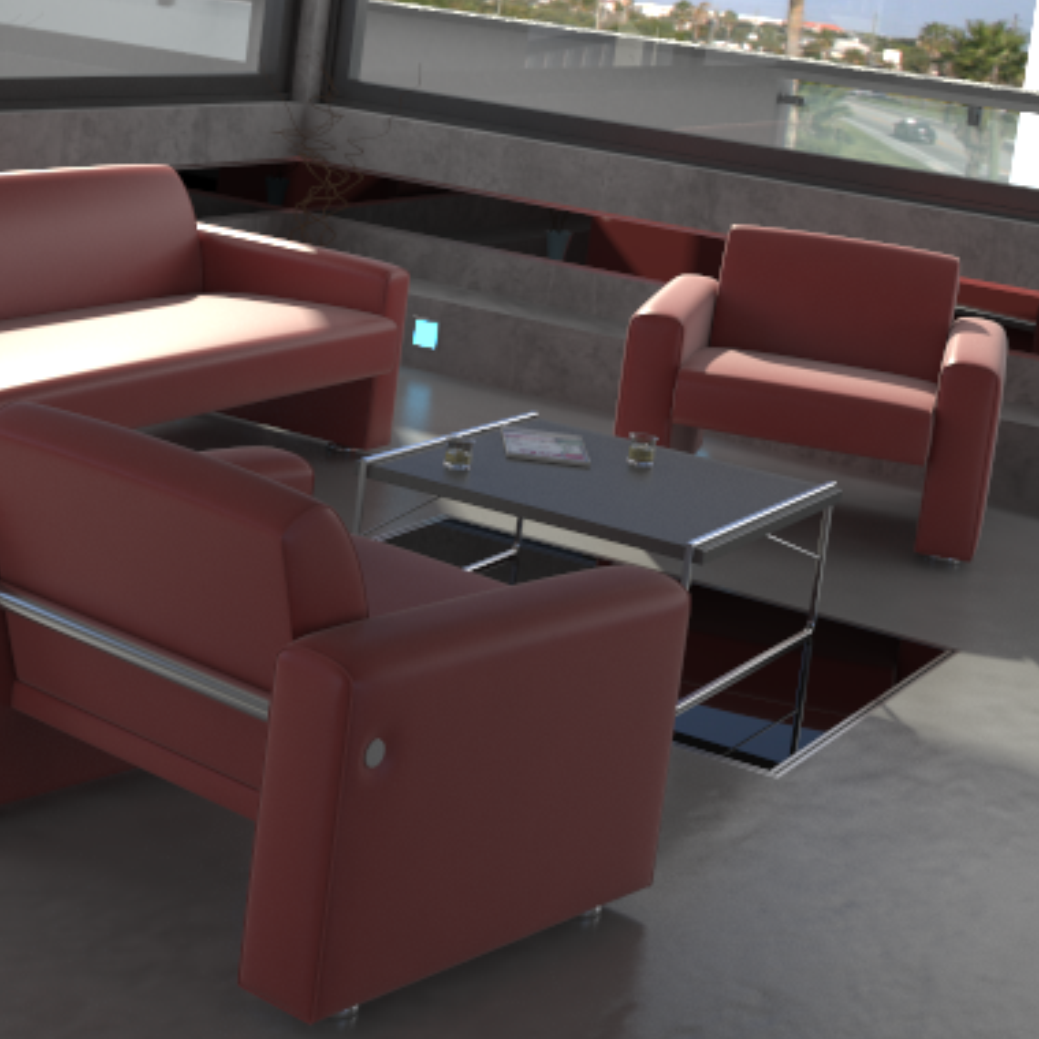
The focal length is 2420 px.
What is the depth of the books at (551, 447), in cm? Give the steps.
Edge pixels: (503, 441), (588, 451)
True size ~ 24.1 cm
Apparent size = sqrt((588 - 503)**2 + (451 - 441)**2) = 86 px
Depth = focal length * true size / apparent size = 2420 * 24.1 / 86 = 678.2 cm
